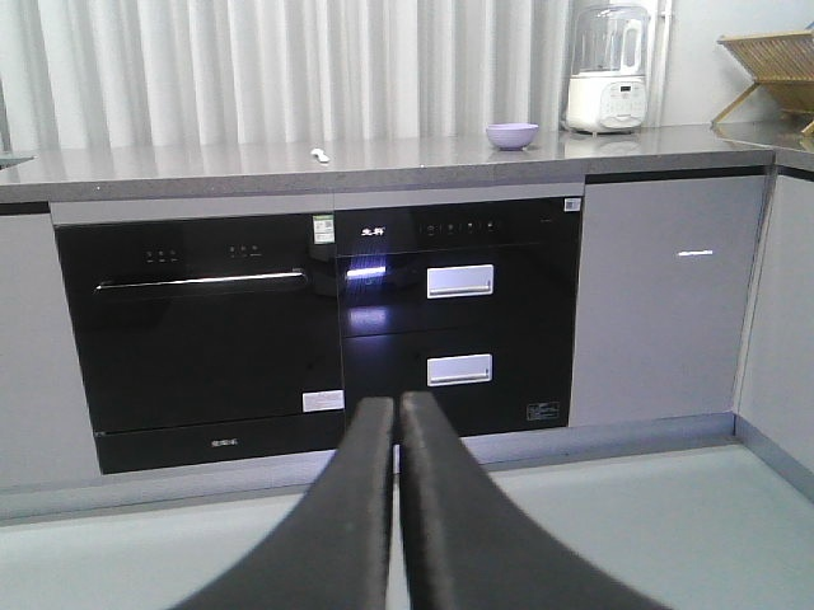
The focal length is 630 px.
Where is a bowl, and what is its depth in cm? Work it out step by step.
Position in the image: (510, 136)
Edges: (487, 136), (534, 136)
Size in pixels = 534 - 487 = 47 px
Physical size ≈ 11.5 cm
Depth = focal length * physical size / size in pixels = 630 * 11.5 / 47 = 154.1 cm
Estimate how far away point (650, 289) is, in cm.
157.2
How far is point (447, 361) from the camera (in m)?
1.560
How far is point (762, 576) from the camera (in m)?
1.301
